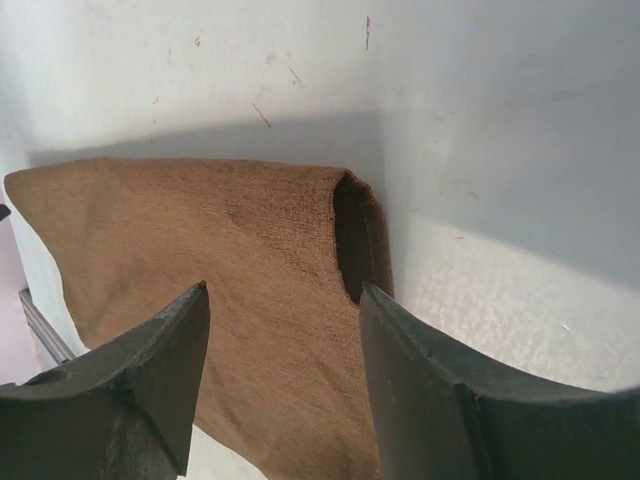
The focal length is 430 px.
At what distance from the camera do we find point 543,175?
133 mm

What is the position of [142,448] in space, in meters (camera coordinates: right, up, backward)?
(-0.033, -0.039, -0.077)

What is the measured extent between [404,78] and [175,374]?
0.120 m

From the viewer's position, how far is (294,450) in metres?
0.267

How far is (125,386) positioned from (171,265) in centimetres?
24.8

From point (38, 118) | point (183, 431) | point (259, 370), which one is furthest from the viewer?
point (38, 118)

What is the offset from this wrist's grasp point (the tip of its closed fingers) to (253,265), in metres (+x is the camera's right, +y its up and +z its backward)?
(-0.023, 0.003, -0.079)

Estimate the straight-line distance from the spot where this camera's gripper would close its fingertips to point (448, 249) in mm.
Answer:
62

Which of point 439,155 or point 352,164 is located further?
point 352,164

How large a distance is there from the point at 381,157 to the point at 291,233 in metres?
0.049

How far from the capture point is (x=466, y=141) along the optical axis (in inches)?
5.68

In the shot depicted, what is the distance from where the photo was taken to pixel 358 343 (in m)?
0.201

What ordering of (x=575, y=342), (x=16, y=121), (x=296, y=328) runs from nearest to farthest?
1. (x=575, y=342)
2. (x=296, y=328)
3. (x=16, y=121)

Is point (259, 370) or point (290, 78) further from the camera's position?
point (259, 370)

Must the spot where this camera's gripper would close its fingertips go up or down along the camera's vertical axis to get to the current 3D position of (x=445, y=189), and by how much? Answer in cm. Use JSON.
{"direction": "up", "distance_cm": 3.5}

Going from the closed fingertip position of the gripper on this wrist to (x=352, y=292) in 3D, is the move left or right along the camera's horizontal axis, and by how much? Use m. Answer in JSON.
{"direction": "right", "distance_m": 0.026}

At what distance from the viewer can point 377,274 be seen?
0.592 feet

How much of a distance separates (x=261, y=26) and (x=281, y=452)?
0.248m

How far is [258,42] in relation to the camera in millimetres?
189

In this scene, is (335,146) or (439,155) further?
(335,146)

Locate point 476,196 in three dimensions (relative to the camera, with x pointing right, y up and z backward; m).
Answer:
(0.052, 0.015, -0.148)

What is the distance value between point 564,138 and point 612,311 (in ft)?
0.174

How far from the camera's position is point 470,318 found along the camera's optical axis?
0.538ft

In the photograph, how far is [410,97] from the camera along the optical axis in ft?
0.498

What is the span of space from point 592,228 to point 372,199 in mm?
74

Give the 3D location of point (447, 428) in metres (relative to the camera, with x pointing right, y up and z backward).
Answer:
(0.020, -0.030, -0.070)

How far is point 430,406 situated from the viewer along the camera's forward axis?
0.256ft
